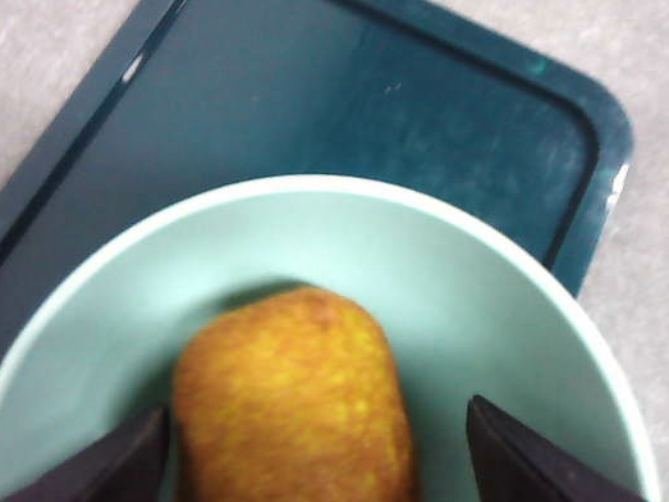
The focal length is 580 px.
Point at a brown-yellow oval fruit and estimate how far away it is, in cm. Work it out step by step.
Location: (299, 443)
Edges: (176, 437), (411, 433)
Apparent size = √((411 − 176)² + (437 − 433)²) = 235 px
True size ≈ 5.0 cm
Depth = focal length × true size ÷ apparent size = 580 × 5.0 ÷ 235 = 12.3 cm
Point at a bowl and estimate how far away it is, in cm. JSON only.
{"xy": [413, 224], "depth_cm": 12.6}
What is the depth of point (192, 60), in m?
0.193
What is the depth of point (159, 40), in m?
0.194
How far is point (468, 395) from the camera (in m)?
0.142
